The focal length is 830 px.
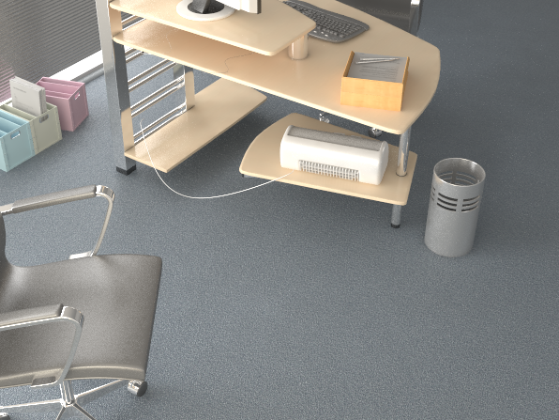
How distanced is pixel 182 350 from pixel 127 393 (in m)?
0.27

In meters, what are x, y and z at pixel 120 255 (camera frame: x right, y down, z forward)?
(-0.51, 0.14, 2.69)

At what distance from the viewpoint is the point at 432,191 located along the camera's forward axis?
11.3 ft

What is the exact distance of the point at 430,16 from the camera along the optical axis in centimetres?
555

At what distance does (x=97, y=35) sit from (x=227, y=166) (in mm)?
1369

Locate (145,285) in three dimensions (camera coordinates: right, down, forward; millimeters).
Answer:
(-414, 232, 2586)

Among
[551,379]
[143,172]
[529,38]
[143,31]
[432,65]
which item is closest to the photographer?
[551,379]

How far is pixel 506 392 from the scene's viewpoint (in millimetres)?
2966

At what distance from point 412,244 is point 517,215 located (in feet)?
1.79

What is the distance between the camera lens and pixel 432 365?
10.1ft

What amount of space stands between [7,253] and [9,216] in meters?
0.26

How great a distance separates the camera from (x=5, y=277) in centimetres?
266

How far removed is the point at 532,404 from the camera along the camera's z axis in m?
2.92

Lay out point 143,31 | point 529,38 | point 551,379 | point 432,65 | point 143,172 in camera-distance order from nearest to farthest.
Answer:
1. point 551,379
2. point 432,65
3. point 143,31
4. point 143,172
5. point 529,38

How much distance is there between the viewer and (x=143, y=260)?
267 cm

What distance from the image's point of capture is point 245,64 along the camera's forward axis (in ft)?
11.1

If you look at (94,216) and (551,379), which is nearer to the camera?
(551,379)

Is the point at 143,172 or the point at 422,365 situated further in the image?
the point at 143,172

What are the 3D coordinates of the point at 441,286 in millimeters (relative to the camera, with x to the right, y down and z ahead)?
(656, 307, 3403)

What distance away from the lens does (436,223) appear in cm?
349

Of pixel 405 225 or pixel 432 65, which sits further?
pixel 405 225

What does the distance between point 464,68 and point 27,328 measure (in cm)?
331

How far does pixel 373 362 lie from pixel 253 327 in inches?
18.7
